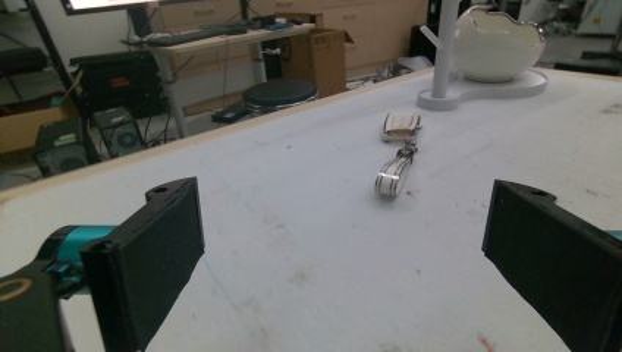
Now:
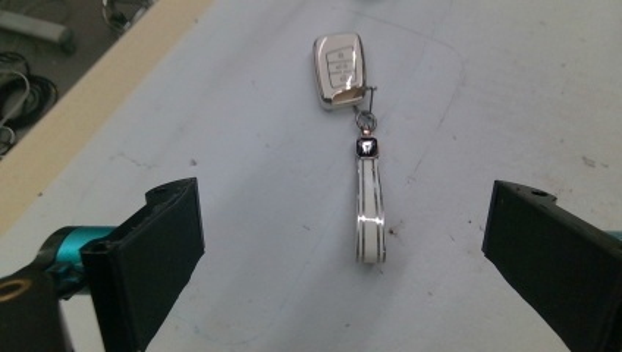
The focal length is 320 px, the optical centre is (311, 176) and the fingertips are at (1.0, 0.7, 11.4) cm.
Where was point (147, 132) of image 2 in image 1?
[269, 133]
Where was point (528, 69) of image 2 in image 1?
[545, 147]
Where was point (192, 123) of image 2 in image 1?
[297, 134]
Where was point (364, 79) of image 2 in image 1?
[415, 128]
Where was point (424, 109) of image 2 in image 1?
[455, 150]
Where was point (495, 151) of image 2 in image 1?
[506, 175]
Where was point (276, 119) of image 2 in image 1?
[350, 140]
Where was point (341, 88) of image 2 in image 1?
[398, 127]
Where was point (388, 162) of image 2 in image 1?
[419, 166]
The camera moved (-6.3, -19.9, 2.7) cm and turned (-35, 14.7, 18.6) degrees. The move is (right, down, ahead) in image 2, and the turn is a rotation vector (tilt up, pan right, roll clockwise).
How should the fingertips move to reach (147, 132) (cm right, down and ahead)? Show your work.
Match in image 1: (269, 133)
Lens distortion: small
Corrected for the turn = (269, 133) rotated by (35, -14.7, -18.6) degrees = (90, -89)
Parallax in y = -89 - 132 = -221 px
Pixels from centre = -89 - 176 = -265 px
Depth = (focal length · move down - pixels from centre · move ahead) / parallax = (320 · (-19.9) - (-265) · 2.7) / (-221) = (-6368 - (-715.5)) / (-221) = -5652.5 / (-221) = 25.6 cm
Right of the camera = (x - centre x) · depth / focal length = (147 - 311) · 25.6 / 320 = -13.1 cm
Down from the camera = (y - centre y) · depth / focal length = (132 - 176) · 25.6 / 320 = -3.5 cm
Offset = (right, down, depth) - fingertips = (-13.1, -3.5, 25.6) - (1.0, 0.7, 11.4) = (-14.1, -4.2, 14.2) cm
Would closing now pinch that exact spot? no
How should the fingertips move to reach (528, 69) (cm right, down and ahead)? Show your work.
Match in image 1: (545, 147)
Lens distortion: small
Corrected for the turn = (545, 147) rotated by (35, -14.7, -18.6) degrees = (434, -152)
Parallax in y = -152 - 69 = -221 px
Pixels from centre = -152 - 176 = -328 px
Depth = (focal length · move down - pixels from centre · move ahead) / parallax = (320 · (-19.9) - (-328) · 2.7) / (-221) = (-6368 - (-885.6)) / (-221) = -5482.4 / (-221) = 24.8 cm
Right of the camera ≈ 17.1 cm
Down from the camera ≈ -8.4 cm
Offset = (right, down, depth) - fingertips = (17.1, -8.4, 24.8) - (1.0, 0.7, 11.4) = (16.1, -9.1, 13.4) cm
Would closing now pinch that exact spot? no
